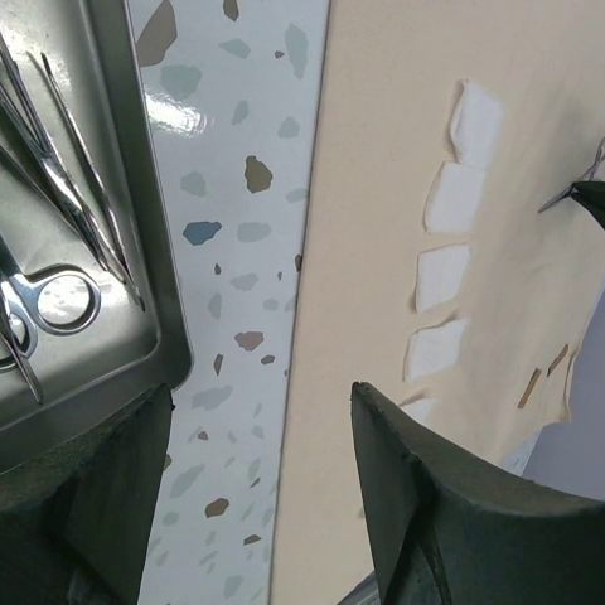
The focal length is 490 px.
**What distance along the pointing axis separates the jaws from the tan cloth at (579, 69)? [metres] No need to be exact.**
0.34 metres

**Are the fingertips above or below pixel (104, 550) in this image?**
above

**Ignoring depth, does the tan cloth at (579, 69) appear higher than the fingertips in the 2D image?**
yes

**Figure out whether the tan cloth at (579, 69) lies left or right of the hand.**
right

